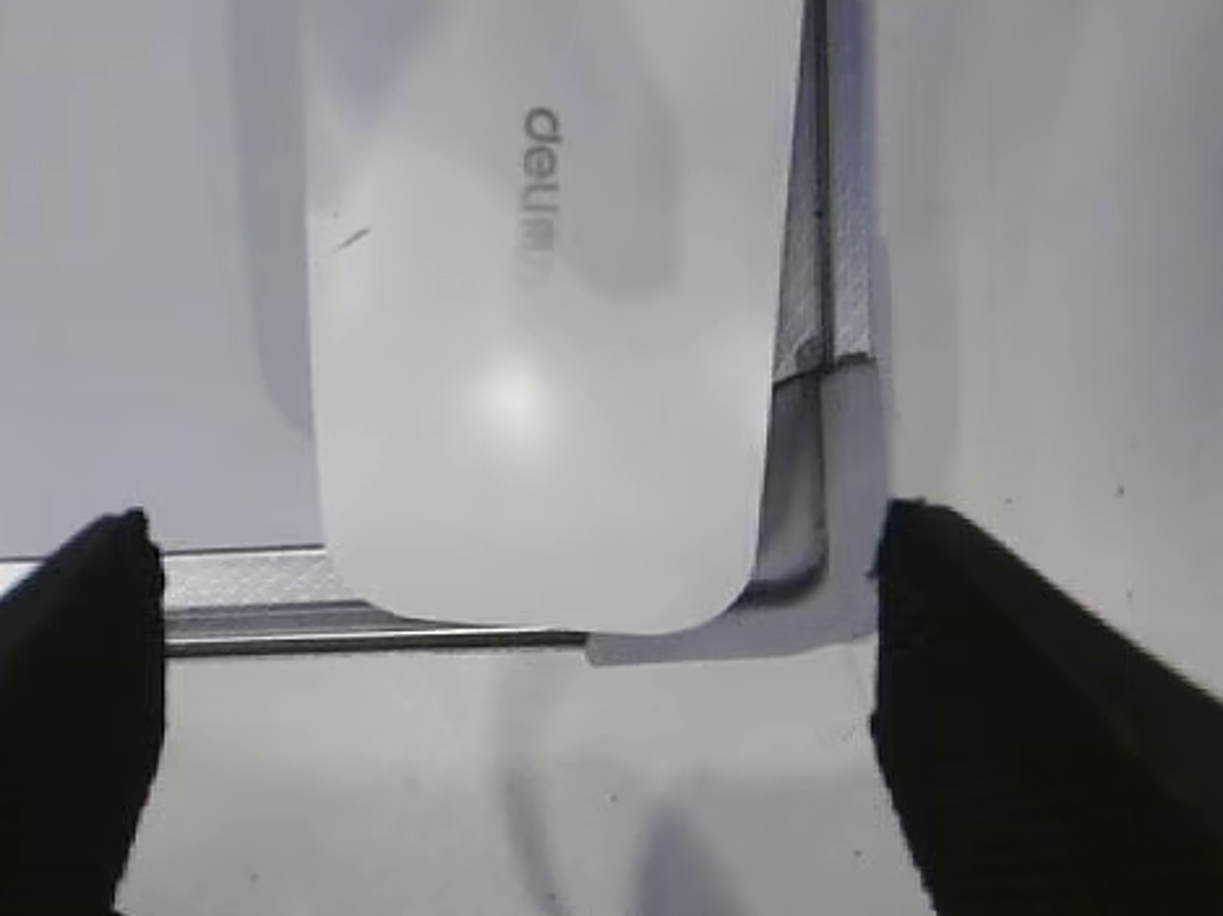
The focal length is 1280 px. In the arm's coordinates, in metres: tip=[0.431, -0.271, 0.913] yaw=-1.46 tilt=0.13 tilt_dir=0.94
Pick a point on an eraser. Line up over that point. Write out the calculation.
Eraser: pixel (546, 186)
Where the gripper would land: (546, 368)
Gap right in the picture ~ 0.000 m
Gap up in the picture ~ 0.025 m
Picture right, in the arm's axes = (cos(yaw), sin(yaw)) = (cos(-1.46), sin(-1.46)) = (0.111, -0.994)
Picture up, in the arm's axes = (-sin(yaw), cos(yaw)) = (0.994, 0.111)
Move = gap right * picture right + gap up * picture up = 0.000 * (0.111, -0.994) + 0.025 * (0.994, 0.111) = (0.025, 0.003) m
New position = tip + move = (0.431, -0.271) + (0.025, 0.003) = (0.456, -0.268) m
Length of the move = sqrt(0.025**2 + 0.003**2) = 0.025 m
Lined up before the move (within 0.02 m)? 0.025 >= 0.02, so no
